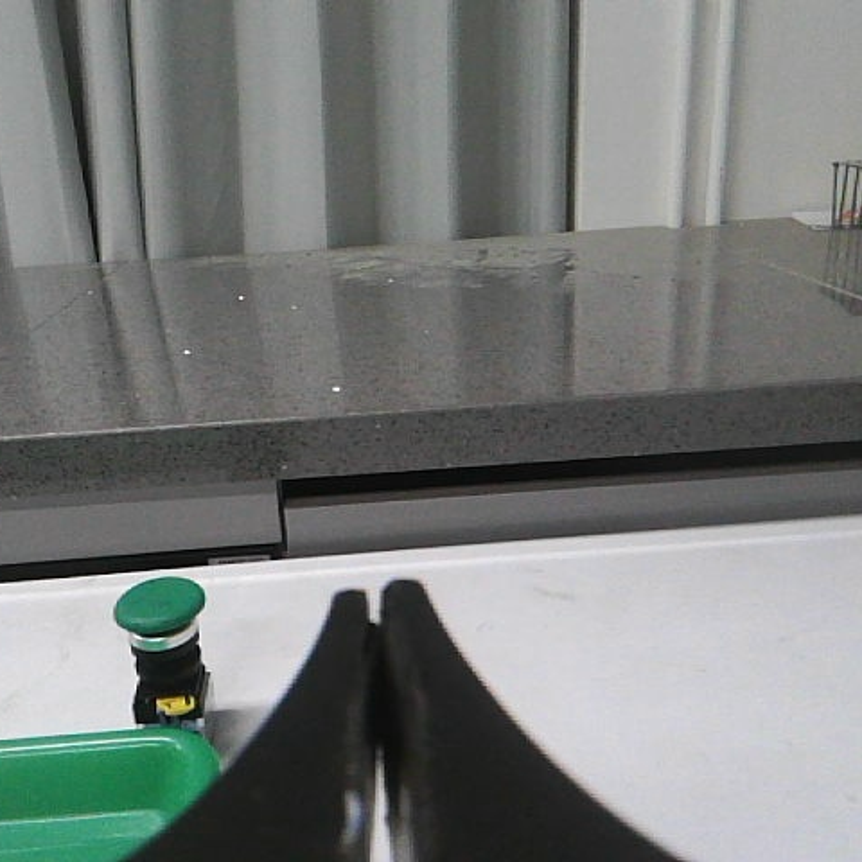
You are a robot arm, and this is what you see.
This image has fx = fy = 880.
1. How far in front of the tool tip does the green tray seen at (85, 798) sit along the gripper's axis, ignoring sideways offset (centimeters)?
About 19 cm along the axis.
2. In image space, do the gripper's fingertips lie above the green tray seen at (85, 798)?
Yep.
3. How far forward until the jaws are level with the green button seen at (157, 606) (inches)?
Roughly 9 in.
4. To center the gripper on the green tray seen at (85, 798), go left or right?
Hmm, left.
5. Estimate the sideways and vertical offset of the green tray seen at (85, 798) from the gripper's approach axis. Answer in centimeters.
In the gripper frame, pointing the fingers straight at the green tray seen at (85, 798) calls for a shift of 12 cm left and 21 cm down.
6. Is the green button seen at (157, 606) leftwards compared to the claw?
Yep
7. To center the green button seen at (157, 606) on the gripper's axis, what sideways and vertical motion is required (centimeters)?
The gripper should go 10 cm left and 14 cm down.
